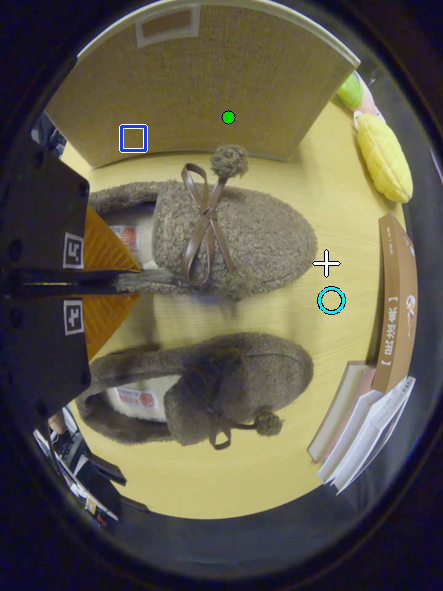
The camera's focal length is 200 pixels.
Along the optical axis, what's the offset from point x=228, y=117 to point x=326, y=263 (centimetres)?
8.3

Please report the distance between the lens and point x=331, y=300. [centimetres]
21.0

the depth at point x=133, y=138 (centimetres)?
12.7

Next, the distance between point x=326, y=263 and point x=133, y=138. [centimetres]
26.8

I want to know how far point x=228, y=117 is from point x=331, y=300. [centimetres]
22.9

